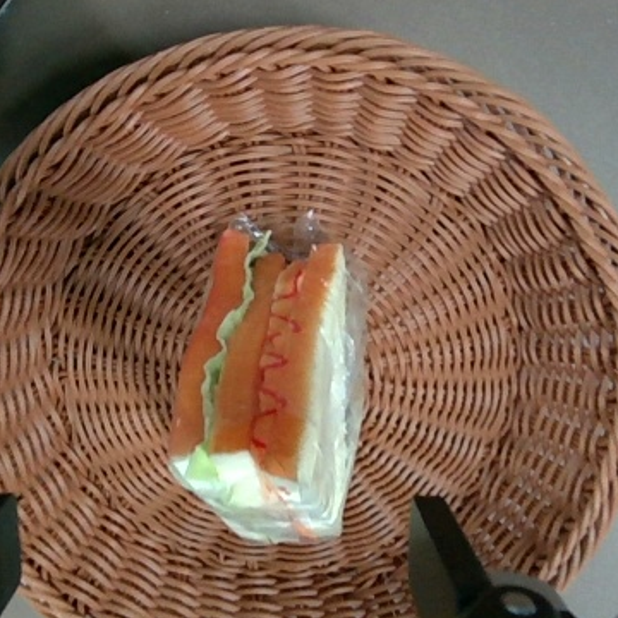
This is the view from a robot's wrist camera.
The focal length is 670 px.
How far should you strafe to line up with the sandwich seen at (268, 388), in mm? Approximately 12 millimeters right.
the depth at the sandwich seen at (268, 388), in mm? 210 millimeters.
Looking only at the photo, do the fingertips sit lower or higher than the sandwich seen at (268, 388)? The fingertips are lower in the photo.
